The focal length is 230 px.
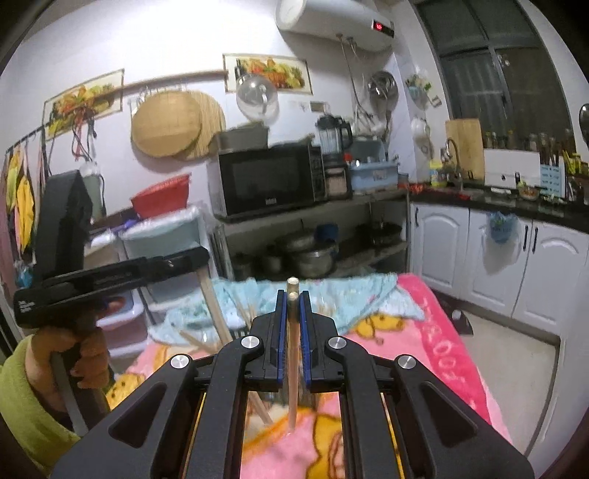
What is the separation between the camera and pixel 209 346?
1.628 ft

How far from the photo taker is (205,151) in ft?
3.42

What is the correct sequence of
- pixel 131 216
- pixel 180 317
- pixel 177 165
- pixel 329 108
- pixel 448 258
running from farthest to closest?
pixel 329 108
pixel 448 258
pixel 177 165
pixel 131 216
pixel 180 317

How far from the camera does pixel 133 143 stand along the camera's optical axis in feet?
2.82

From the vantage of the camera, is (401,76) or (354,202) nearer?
(354,202)

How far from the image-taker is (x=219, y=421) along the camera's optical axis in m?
0.04

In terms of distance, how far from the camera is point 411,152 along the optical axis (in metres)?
1.46

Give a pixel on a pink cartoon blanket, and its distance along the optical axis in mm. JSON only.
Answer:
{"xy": [434, 331], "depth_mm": 419}

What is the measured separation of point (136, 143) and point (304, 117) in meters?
1.00

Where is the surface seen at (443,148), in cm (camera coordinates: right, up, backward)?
(101.5, 63.0, -117.6)

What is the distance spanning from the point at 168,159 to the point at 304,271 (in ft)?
2.94

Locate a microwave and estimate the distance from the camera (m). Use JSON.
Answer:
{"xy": [268, 184], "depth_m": 0.877}

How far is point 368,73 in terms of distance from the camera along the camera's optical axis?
140.1 centimetres

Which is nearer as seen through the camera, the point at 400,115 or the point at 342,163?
the point at 342,163

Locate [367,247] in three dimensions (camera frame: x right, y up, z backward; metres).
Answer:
(0.473, -0.035, -1.372)

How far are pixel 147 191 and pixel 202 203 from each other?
1.064 feet

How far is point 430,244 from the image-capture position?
49.90 inches

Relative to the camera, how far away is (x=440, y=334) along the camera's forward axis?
1.325ft

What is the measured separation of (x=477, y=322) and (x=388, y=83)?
5.750ft

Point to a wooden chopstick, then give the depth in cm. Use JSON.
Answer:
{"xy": [293, 353], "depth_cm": 12.2}
